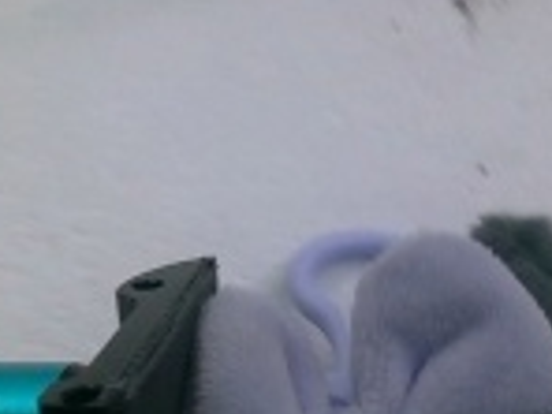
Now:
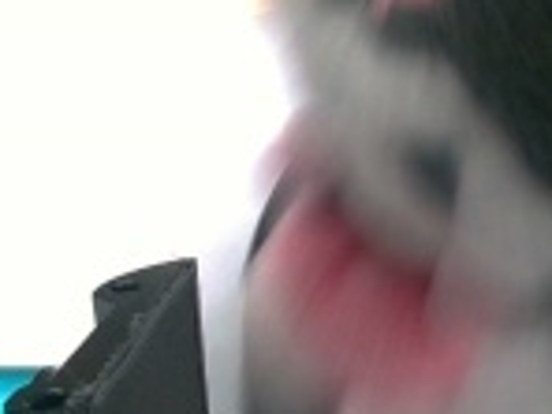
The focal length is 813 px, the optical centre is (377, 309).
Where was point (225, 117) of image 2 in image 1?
out of view
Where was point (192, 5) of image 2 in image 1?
out of view
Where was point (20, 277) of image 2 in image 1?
out of view
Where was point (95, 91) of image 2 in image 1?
out of view
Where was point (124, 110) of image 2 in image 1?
out of view
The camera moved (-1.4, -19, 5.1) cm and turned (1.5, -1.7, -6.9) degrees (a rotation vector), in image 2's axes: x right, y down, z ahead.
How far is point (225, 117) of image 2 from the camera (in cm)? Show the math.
Same point in image 1: out of view, so can't triangulate
Depth ≈ 20.7 cm
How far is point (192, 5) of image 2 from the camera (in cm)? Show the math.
Same point in image 1: out of view, so can't triangulate
Depth ≈ 23.2 cm
